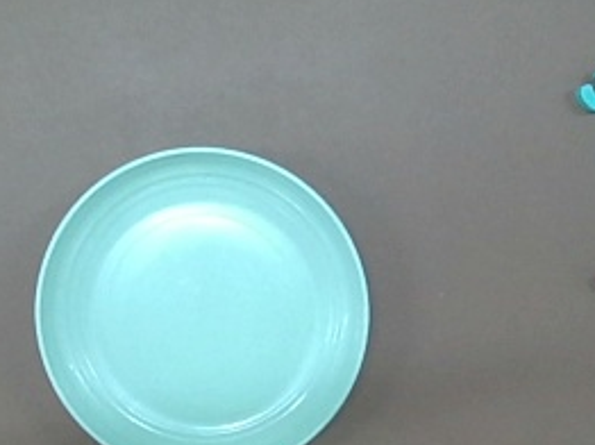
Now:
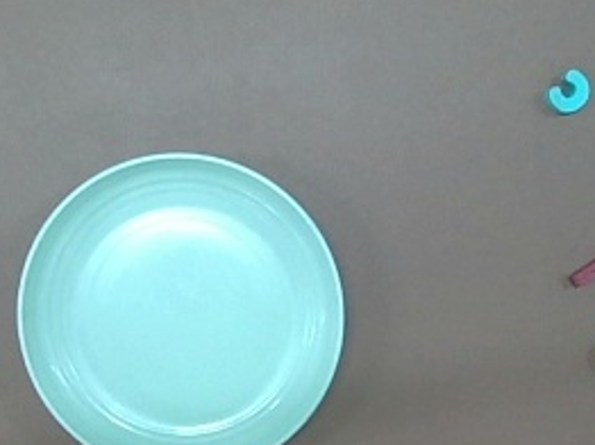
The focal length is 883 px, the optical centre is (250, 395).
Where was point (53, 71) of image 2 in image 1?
[74, 61]
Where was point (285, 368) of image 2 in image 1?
[307, 368]
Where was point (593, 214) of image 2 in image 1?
out of view
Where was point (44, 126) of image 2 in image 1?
[64, 117]
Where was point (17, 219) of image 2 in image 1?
[35, 212]
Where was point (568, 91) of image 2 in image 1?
out of view
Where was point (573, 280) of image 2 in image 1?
out of view
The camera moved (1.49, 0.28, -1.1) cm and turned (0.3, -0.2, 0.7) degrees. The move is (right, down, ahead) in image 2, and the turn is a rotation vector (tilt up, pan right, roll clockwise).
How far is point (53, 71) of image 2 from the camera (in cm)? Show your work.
Match in image 1: (74, 61)
Lens distortion: small
With the camera's turn undone = (74, 61) rotated by (-0.3, 0.2, -0.7) degrees = (74, 69)
Disparity in x = 74 − 53 = 21 px
Pixels from centre = 74 − 250 = -176 px
Depth = (focal length × move right − pixels from centre × move ahead) / disparity = (883 × 1.49 − (-176) × (-1.1)) / 21 = (1315.67 − 193.6) / 21 = 1122.07 / 21 = 53.4 cm
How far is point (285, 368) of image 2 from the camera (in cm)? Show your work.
Match in image 1: (307, 368)
Lens distortion: small
With the camera's turn undone = (307, 368) rotated by (-0.3, 0.2, -0.7) degrees = (310, 372)
Disparity in x = 310 − 285 = 25 px
Pixels from centre = 310 − 250 = 60 px
Depth = (focal length × move right − pixels from centre × move ahead) / disparity = (883 × 1.49 − 60 × (-1.1)) / 25 = (1315.67 − (-66)) / 25 = 1381.67 / 25 = 55.3 cm
